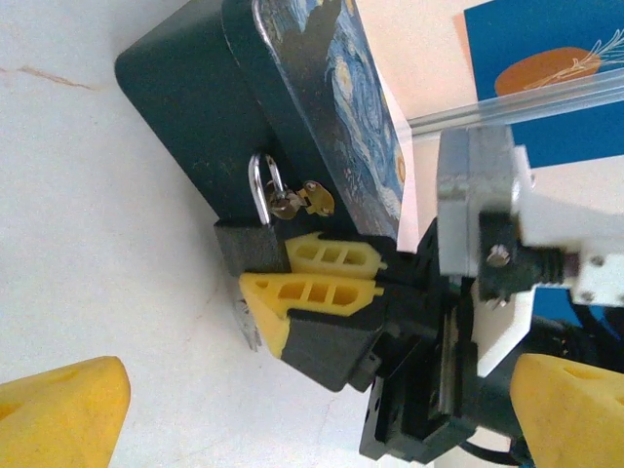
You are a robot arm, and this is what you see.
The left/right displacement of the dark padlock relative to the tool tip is 30 millimeters left.
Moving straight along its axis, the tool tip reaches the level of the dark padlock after 85 millimeters.
